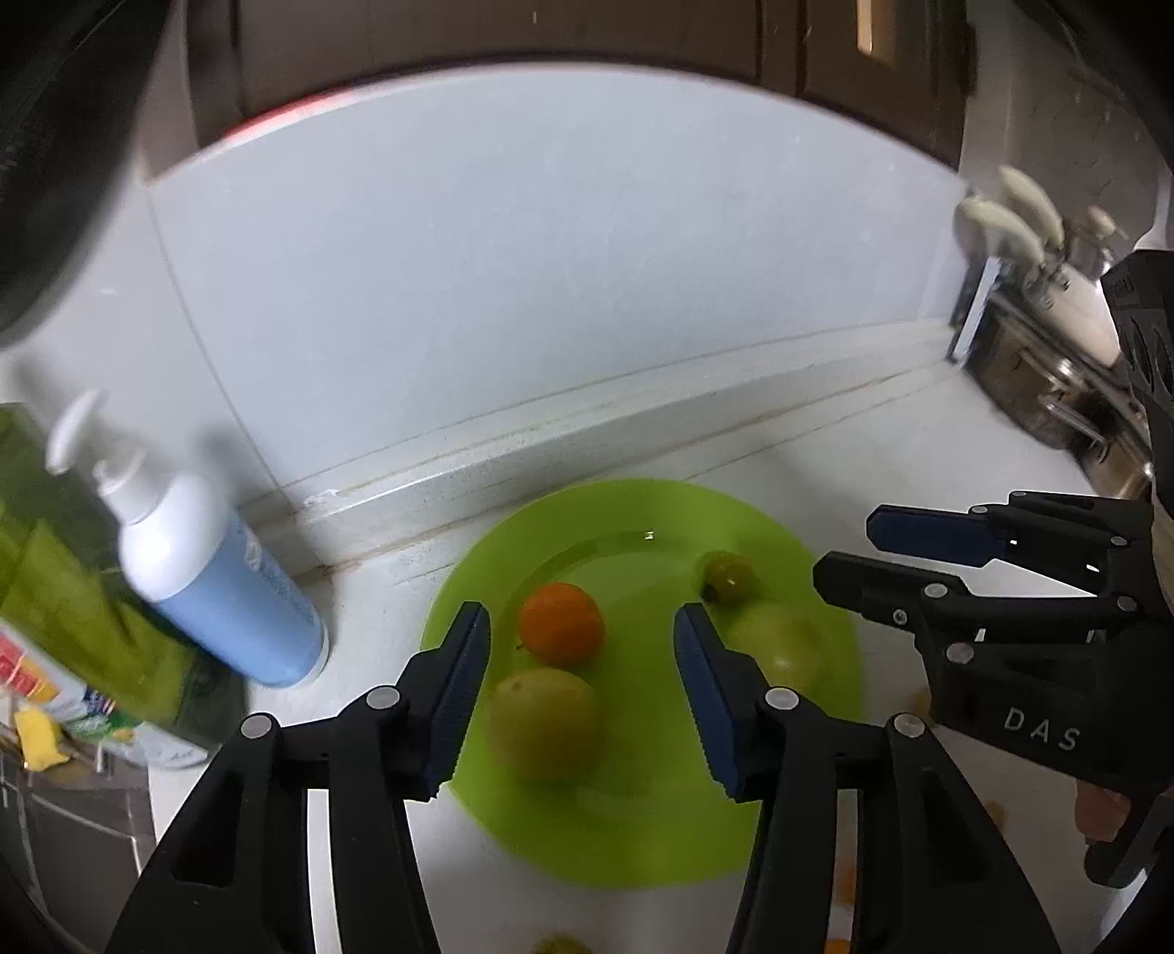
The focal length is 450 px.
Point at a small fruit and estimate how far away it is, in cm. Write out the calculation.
Pixel: (560, 621)
Endpoints: (530, 594), (592, 656)
Apparent size = sqrt((592 - 530)^2 + (656 - 594)^2) = 88 px
Real size: about 4.0 cm
Depth = focal length * real size / apparent size = 450 * 4.0 / 88 = 20.5 cm
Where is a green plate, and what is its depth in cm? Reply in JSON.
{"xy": [650, 820], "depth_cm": 15.6}
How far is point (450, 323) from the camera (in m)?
0.20
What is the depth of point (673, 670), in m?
0.21
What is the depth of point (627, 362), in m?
0.27
